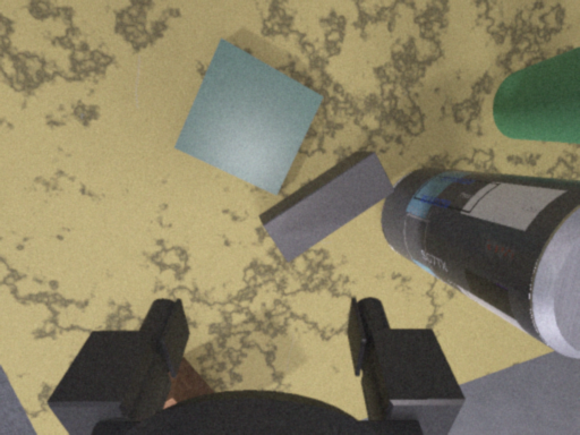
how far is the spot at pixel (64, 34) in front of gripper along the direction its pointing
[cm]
9.7 centimetres.
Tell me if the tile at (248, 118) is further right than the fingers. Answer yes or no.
No.
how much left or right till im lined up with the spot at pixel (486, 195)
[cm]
Right 9.7 centimetres.
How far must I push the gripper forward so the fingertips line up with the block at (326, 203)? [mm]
64 millimetres.
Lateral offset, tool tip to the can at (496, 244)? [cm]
Right 9.1 centimetres.
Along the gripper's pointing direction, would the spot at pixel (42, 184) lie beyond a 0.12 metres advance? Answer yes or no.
No.
